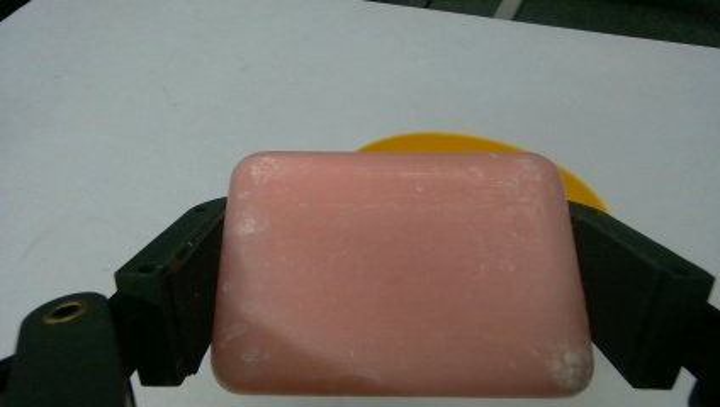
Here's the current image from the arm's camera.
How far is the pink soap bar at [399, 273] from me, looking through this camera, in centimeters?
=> 7.3cm
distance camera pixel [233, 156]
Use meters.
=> 0.281m
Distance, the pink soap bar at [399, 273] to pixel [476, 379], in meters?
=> 0.024m
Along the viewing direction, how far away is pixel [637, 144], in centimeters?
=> 24.0cm
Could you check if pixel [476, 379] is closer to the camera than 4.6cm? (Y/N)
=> N
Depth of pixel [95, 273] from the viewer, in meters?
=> 0.245m
